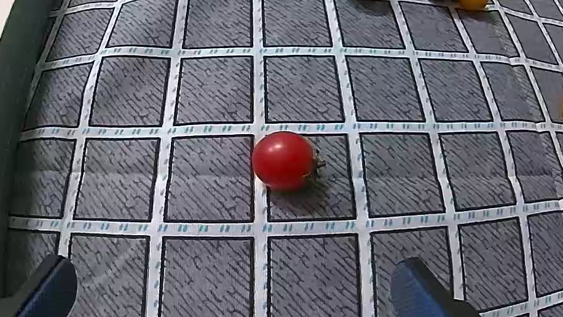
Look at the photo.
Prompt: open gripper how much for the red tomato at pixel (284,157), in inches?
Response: 0.9 inches.

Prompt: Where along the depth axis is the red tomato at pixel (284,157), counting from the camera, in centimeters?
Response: 13.3 centimeters.

